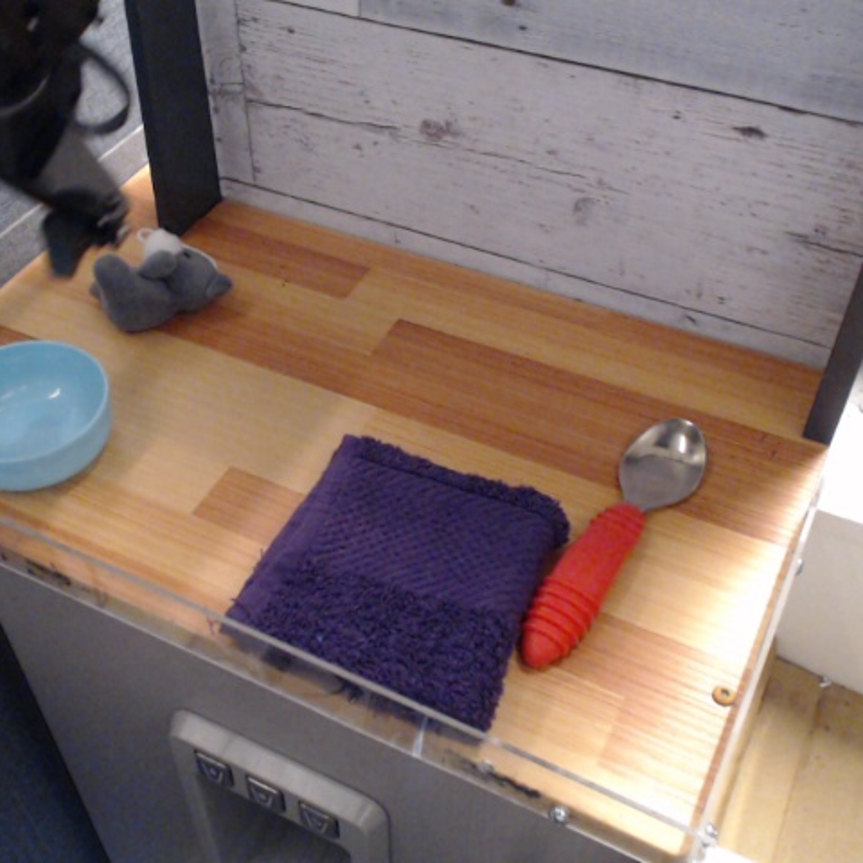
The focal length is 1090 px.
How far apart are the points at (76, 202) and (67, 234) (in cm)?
1.7
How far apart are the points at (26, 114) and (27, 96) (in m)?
0.020
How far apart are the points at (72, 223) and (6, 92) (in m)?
0.064
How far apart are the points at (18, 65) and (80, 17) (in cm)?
2.4
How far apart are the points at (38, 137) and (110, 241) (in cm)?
4.5
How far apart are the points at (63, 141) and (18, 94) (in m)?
0.048
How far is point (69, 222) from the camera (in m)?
0.395
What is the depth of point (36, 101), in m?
0.362
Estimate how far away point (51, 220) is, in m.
0.398
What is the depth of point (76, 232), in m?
0.395
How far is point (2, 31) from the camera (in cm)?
29.8
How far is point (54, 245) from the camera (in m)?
0.409
